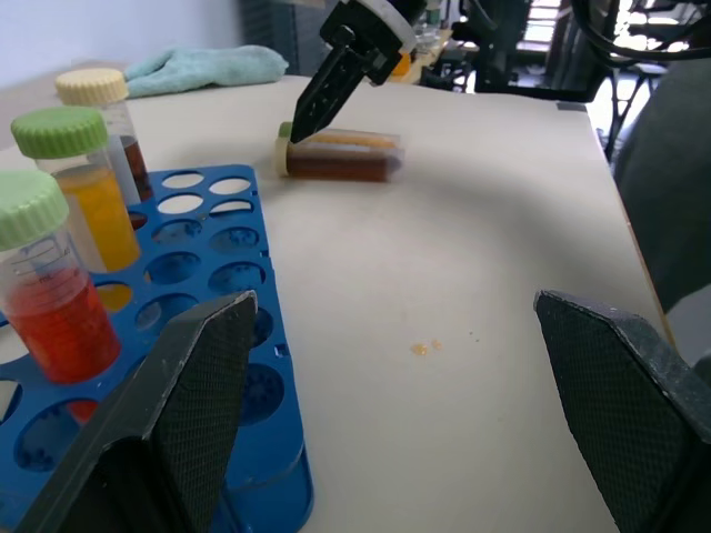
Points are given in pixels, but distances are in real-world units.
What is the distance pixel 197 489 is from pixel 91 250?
18.3cm

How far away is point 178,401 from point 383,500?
5.31 inches

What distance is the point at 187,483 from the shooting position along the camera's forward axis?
65mm

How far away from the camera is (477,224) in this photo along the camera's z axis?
13.31 inches

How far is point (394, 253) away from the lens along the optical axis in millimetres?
306

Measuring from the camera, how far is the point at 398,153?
0.400 metres

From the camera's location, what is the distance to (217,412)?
7.7 cm

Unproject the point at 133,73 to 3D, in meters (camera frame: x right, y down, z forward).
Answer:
(-0.321, -0.286, 0.629)

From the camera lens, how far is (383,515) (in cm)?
16.7

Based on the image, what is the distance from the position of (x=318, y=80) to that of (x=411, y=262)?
6.12 inches

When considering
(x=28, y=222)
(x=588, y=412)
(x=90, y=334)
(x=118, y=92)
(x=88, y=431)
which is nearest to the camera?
(x=88, y=431)

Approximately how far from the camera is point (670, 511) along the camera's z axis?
0.061 metres

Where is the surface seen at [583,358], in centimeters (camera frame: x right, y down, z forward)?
(4.2, 1.6, 8.0)

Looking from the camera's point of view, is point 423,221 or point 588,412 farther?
point 423,221

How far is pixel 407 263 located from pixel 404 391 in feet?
0.344

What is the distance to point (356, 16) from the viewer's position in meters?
0.309

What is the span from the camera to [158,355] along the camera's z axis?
2.69 inches

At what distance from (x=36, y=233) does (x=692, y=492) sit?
0.542 ft

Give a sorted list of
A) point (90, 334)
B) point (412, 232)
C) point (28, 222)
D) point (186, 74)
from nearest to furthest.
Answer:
1. point (28, 222)
2. point (90, 334)
3. point (412, 232)
4. point (186, 74)

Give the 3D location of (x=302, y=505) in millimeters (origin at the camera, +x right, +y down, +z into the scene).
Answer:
(-20, 91, 167)

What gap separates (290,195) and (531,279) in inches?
7.95

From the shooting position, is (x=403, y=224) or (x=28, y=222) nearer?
(x=28, y=222)
